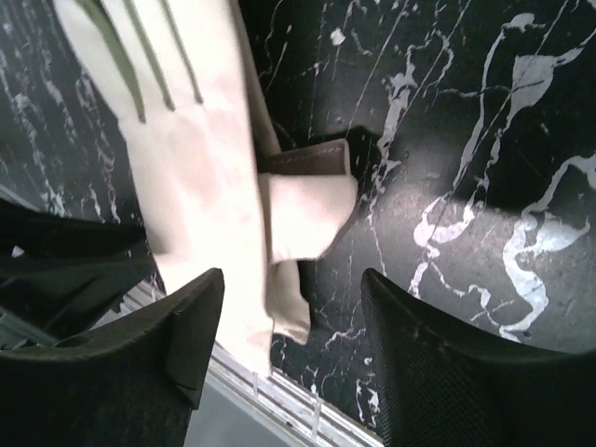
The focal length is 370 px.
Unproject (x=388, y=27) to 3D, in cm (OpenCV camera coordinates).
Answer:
(3.7, -8.2, 14.9)

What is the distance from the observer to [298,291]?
0.237 meters

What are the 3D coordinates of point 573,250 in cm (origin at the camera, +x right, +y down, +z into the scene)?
(11.0, 0.9, 14.5)

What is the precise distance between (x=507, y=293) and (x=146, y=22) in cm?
21.9

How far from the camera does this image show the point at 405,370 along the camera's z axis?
98mm

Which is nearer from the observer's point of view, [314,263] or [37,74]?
[314,263]

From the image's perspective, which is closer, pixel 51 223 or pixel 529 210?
pixel 529 210

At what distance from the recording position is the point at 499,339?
78 millimetres

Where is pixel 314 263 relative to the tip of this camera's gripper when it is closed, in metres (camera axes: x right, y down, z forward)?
(0.012, 0.003, 0.082)

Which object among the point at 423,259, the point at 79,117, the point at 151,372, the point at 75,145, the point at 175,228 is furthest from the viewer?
the point at 75,145

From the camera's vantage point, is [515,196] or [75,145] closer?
[515,196]

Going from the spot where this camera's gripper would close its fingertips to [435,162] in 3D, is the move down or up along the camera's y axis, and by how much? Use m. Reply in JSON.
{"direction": "up", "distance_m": 0.048}

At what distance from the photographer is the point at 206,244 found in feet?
0.790

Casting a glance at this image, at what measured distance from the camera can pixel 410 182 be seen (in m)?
0.172

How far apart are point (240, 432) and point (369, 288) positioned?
1.133 feet

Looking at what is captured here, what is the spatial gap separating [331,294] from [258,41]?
15.3cm

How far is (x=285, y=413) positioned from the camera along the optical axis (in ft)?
1.109

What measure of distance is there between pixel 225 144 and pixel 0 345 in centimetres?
20.5

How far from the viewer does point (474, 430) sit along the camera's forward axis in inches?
2.55

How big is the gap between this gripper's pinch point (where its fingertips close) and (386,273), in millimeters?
74

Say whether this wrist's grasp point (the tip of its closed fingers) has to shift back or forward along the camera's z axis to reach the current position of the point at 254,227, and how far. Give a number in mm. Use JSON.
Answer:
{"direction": "forward", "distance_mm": 39}

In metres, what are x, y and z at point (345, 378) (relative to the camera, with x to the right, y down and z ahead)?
(0.034, 0.109, 0.263)

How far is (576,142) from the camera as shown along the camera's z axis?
130 millimetres

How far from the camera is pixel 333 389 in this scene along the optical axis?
27.8 centimetres

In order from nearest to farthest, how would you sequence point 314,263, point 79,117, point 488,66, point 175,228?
1. point 488,66
2. point 314,263
3. point 175,228
4. point 79,117

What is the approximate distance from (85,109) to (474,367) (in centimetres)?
35.0

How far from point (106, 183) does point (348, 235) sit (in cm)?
25.5
